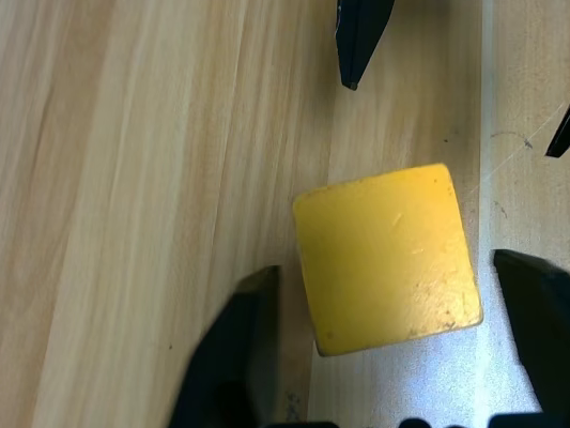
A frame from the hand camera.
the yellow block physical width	0.04 m
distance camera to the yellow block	0.11 m
